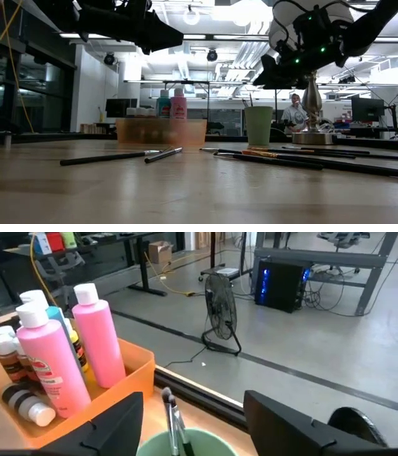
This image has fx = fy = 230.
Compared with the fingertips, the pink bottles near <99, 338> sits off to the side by 0.120 meters to the left.
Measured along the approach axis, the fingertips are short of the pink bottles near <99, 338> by 0.220 meters.
